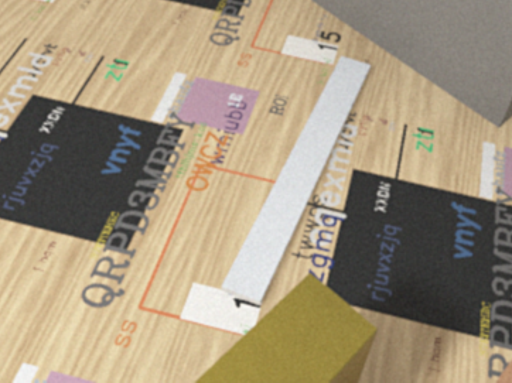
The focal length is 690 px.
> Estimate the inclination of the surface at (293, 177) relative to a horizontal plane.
0°
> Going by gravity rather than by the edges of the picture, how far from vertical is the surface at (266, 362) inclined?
90°
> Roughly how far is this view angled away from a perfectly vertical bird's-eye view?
37°
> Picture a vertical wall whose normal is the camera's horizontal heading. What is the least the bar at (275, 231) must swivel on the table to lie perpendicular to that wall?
21°
